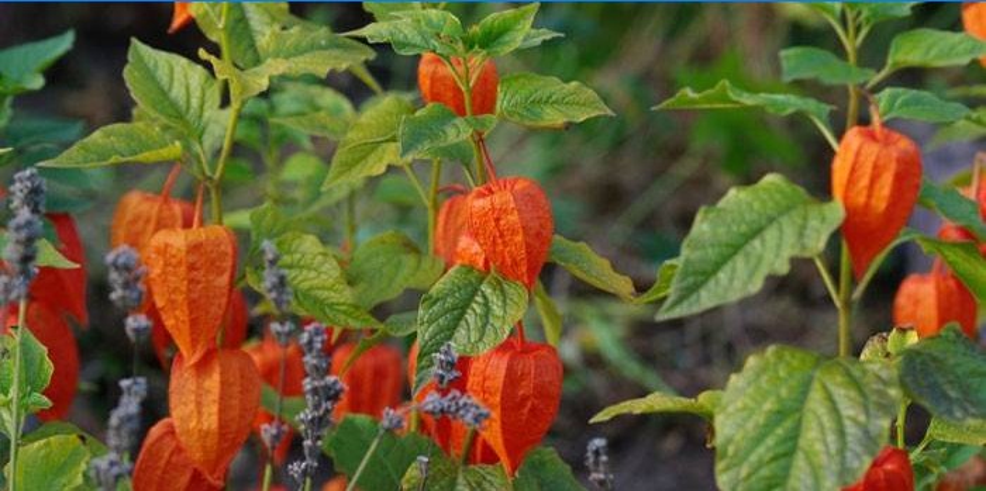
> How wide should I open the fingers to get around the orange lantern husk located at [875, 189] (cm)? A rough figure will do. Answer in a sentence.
Side to side, the width of the orange lantern husk located at [875, 189] is about 3 cm.
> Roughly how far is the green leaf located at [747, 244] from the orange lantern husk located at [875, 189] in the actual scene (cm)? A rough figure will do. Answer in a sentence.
The distance separating the green leaf located at [747, 244] and the orange lantern husk located at [875, 189] is roughly 5 cm.
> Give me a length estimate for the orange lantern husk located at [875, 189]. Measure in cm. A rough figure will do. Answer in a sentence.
The longest measurement of the orange lantern husk located at [875, 189] is around 6 cm.
